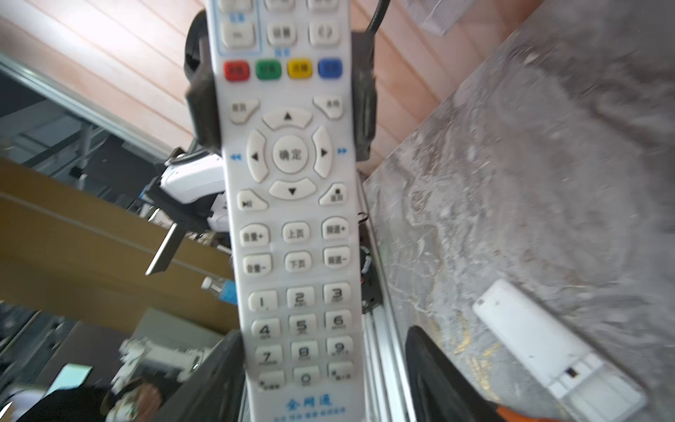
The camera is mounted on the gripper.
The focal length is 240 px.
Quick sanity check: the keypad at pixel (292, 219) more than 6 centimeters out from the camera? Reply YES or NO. YES
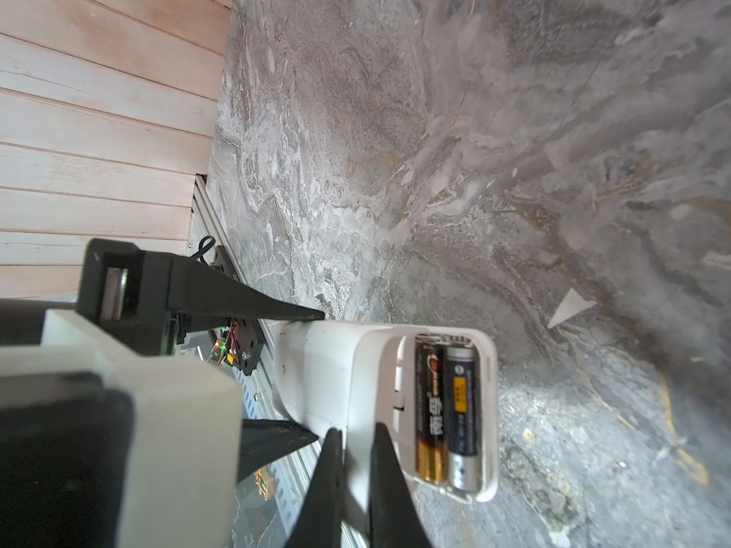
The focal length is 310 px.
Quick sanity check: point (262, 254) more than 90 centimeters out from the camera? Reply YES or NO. NO
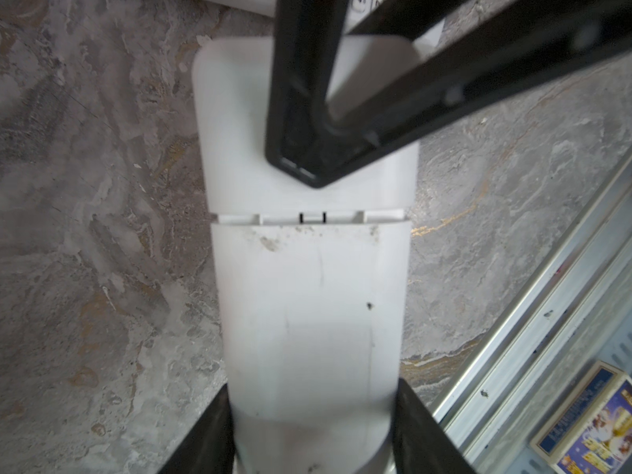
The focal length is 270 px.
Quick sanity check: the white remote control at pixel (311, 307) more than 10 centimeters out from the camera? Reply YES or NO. NO
